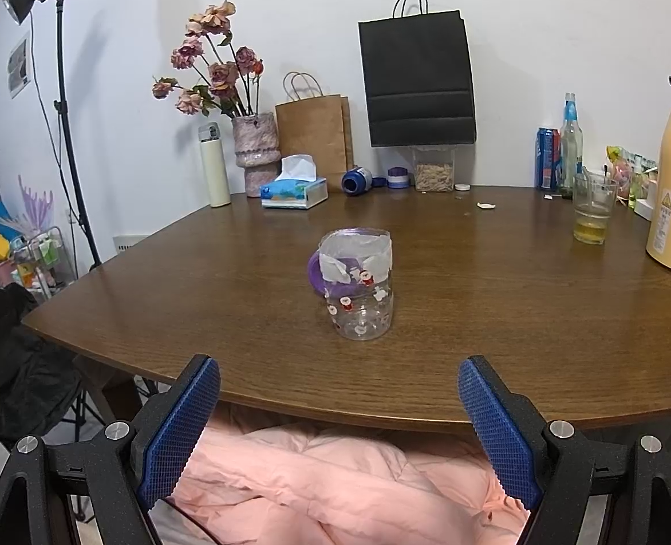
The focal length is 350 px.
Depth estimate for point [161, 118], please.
I'd estimate 42.7 inches.
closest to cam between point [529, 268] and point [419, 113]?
Point [529, 268], it seems.
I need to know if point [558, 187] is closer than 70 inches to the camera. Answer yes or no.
yes
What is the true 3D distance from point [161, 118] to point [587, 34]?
55.5 inches or so.
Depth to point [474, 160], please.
It's 34.2 inches away.
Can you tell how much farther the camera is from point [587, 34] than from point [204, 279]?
Point [587, 34] is farther by 3.3 inches.
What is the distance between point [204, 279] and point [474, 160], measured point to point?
Best guess: 29.6 inches.
